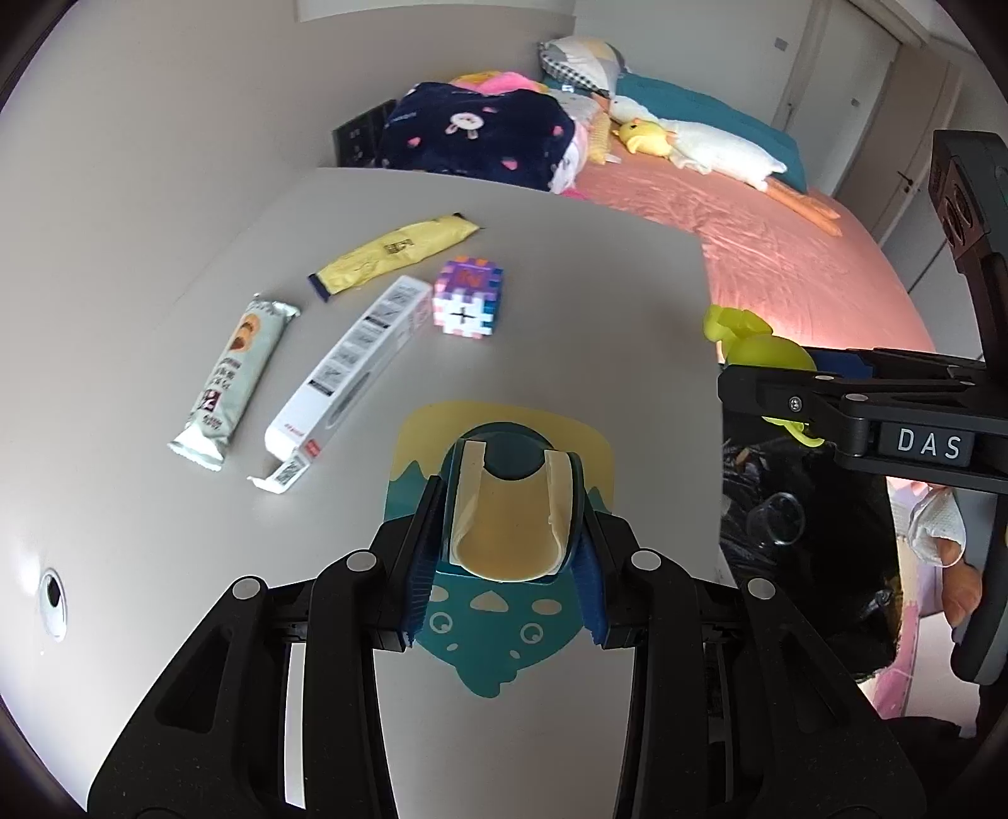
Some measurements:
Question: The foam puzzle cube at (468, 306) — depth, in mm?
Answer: 244 mm.

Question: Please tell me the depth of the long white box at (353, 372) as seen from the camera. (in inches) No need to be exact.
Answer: 8 in.

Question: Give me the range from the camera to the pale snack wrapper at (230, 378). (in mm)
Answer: 207 mm.

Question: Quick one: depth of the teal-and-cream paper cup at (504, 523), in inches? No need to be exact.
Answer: 3 in.

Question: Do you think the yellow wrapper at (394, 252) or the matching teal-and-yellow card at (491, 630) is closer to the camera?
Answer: The matching teal-and-yellow card.

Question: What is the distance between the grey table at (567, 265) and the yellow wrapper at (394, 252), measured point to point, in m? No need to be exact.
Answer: 0.15 m.

